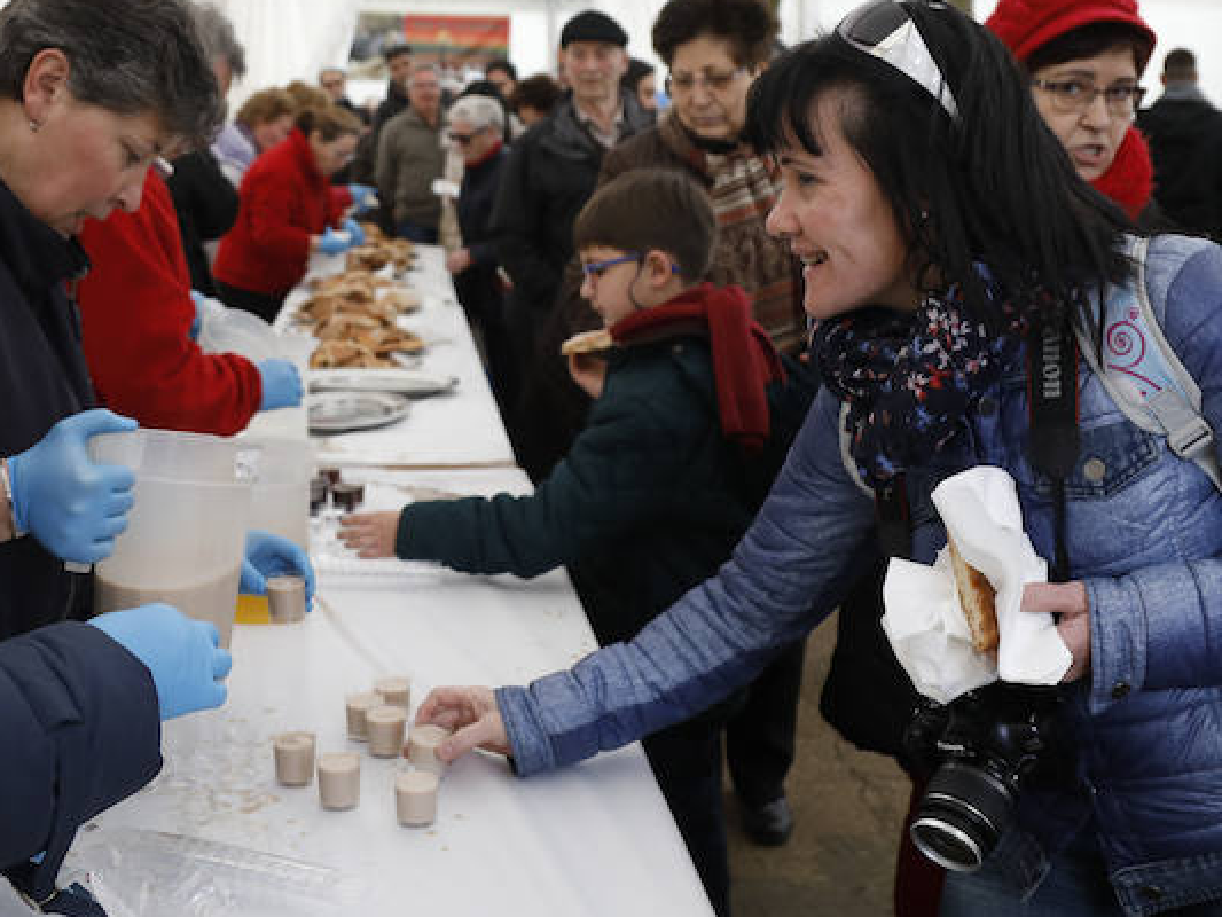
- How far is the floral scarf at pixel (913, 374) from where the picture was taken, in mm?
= 1368
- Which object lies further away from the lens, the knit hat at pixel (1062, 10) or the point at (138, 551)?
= knit hat at pixel (1062, 10)
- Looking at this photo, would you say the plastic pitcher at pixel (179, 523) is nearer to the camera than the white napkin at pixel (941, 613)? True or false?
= False
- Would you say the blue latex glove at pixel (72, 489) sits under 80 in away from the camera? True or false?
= True
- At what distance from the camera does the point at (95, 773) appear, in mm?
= 1048
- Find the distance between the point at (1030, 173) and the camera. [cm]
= 136.3
